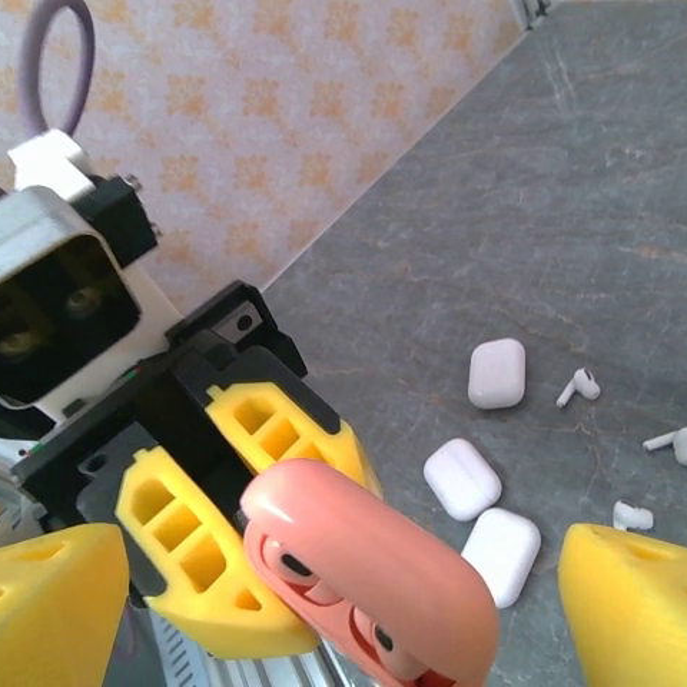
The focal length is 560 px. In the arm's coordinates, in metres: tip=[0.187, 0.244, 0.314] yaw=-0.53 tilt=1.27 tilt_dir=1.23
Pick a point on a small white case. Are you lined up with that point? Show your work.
Small white case: pixel (467, 487)
Going straight down, the gripper lands at: (395, 584)
Gap right in the image ≈ -0.067 m (measured parallel to the ground, though from here the point appears right of the landing spot)
Gap up in the image ≈ 0.160 m
Image right, in the arm's axes = (cos(yaw), sin(yaw)) = (cos(-0.53), sin(-0.53)) = (0.863, -0.506)
Image up, in the arm's axes = (-sin(yaw), cos(yaw)) = (0.506, 0.863)
Move = gap right · image right + gap up · image up = -0.067 · (0.863, -0.506) + 0.160 · (0.506, 0.863) = (0.023, 0.172) m
Target = tip + move = (0.187, 0.244) + (0.023, 0.172) = (0.210, 0.416) m
Distance to move = √(0.023² + 0.172²) = 0.174 m
Lined up (within 0.02 m)? 0.174 ≥ 0.02, so no
